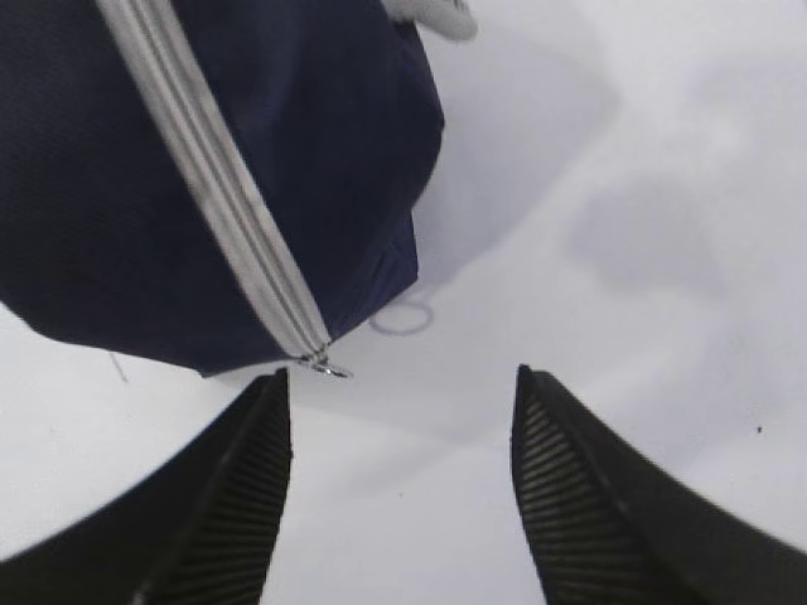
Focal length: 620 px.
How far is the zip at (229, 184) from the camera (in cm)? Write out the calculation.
Actual size ≈ 1.4 cm
Edges: (194, 201), (250, 174)
Size in pixels = sqrt((250 - 194)^2 + (201 - 174)^2) = 62 px
Distance = focal length * actual size / size in pixels = 620 * 1.4 / 62 = 14.0 cm
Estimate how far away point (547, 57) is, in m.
0.392
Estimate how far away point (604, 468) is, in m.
0.083
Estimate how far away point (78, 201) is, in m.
0.137
